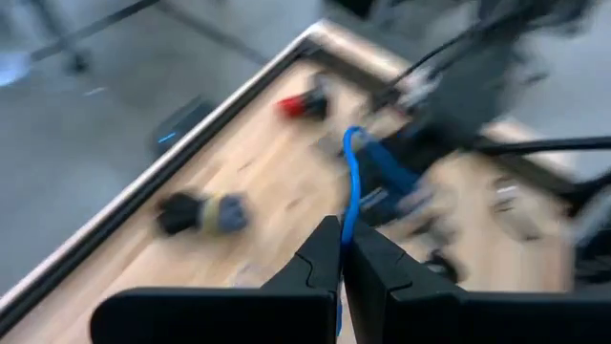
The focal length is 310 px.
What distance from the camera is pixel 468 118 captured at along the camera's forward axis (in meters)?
0.27

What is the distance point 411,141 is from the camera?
0.33 metres

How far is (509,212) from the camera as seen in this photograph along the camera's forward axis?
64.9 cm

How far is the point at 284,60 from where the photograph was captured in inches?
29.41

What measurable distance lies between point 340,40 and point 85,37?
1.68 metres

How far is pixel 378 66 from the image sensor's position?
2.707 ft

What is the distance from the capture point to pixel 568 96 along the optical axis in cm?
231.6

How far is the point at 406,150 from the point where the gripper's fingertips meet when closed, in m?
0.24

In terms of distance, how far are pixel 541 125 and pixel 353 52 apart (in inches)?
75.03

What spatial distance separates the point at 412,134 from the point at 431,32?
255.6cm

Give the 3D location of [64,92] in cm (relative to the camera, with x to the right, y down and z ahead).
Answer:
(-121.3, -41.0, 152.7)

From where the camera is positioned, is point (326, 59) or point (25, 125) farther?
point (25, 125)

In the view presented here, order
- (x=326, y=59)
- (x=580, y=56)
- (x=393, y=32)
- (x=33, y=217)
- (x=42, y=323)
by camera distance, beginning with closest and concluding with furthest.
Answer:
(x=42, y=323), (x=326, y=59), (x=33, y=217), (x=393, y=32), (x=580, y=56)

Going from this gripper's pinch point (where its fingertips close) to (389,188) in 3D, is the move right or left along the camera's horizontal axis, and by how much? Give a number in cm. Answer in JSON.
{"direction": "right", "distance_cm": 7.7}

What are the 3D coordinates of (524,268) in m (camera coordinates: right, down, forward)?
(0.416, 0.181, 0.585)

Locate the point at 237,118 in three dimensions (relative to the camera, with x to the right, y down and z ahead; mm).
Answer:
(-145, -114, 639)

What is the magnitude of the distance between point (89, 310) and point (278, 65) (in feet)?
1.94

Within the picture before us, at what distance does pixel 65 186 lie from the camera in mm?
1286

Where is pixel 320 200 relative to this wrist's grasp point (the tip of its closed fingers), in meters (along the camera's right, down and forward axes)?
(0.014, 0.029, 0.468)

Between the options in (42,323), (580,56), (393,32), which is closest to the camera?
(42,323)

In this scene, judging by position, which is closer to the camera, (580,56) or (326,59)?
(326,59)

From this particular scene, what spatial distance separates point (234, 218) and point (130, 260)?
16.3 centimetres

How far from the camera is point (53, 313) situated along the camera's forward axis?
40.4cm

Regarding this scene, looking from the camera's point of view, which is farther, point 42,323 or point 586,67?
point 586,67

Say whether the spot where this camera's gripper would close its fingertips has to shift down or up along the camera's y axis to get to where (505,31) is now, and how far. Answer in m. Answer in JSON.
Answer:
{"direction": "up", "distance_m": 0.173}

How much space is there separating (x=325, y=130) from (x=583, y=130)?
2.39 m

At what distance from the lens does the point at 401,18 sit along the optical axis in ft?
8.20
